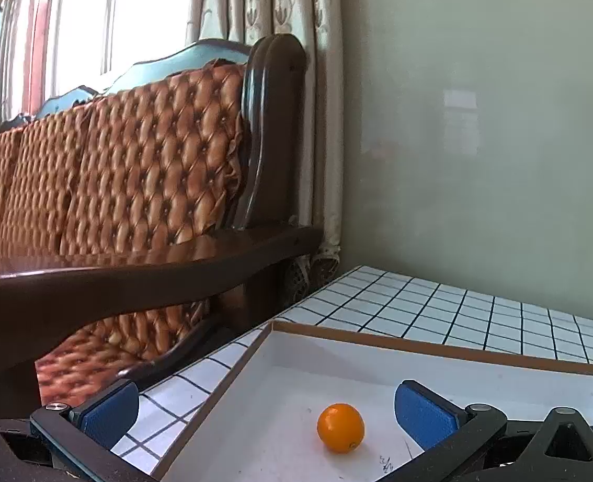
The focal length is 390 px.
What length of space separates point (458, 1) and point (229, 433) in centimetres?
71.1

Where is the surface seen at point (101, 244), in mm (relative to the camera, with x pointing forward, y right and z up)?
(706, -384, 0)

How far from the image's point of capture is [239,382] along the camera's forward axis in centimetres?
25.8

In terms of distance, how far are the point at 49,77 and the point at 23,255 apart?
1.030 meters

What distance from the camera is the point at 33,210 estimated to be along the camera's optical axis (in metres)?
0.905

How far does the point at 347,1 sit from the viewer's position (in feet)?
2.112

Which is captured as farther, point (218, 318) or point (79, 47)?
point (79, 47)

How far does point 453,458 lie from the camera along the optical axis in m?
0.068

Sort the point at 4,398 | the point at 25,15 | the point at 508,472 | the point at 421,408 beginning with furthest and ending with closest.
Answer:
the point at 25,15 > the point at 4,398 > the point at 421,408 > the point at 508,472

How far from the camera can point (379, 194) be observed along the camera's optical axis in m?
0.683

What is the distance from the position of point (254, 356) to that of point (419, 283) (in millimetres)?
394

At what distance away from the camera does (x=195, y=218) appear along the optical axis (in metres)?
0.590

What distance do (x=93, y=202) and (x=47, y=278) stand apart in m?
0.557

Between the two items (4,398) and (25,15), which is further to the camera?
(25,15)

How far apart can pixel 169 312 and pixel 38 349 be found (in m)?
0.343

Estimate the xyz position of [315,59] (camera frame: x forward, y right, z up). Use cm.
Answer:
(64.8, 3.7, 32.7)

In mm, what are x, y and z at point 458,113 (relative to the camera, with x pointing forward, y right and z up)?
(588, 269, 217)

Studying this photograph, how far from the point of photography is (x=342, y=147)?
69.9 cm

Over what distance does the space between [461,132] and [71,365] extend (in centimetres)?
75.9

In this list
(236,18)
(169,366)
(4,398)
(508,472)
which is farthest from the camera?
(236,18)

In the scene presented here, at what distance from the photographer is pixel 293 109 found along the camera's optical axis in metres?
0.641

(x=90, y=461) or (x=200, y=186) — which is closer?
(x=90, y=461)

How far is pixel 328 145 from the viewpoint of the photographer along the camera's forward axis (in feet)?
2.194
